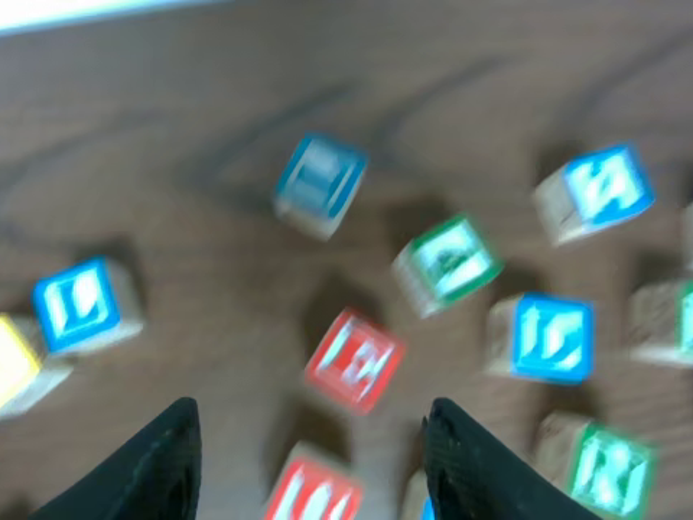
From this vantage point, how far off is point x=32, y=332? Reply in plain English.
I'd say 190mm.
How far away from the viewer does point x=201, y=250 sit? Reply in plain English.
Estimated at 223mm.
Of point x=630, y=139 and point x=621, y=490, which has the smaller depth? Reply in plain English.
It's point x=621, y=490.
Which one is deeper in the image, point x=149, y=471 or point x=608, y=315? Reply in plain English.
I think point x=608, y=315.
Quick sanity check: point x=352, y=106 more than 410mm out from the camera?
Nope.
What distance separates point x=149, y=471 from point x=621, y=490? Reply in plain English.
Estimated: 189mm.
